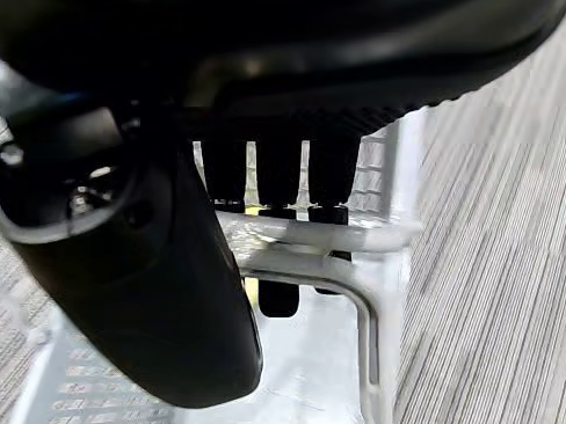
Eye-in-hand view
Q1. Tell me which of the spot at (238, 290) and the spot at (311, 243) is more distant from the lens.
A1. spot at (311, 243)

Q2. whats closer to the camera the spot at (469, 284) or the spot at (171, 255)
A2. spot at (171, 255)

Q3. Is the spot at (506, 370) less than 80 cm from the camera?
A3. yep

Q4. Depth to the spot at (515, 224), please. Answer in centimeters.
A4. 71.8

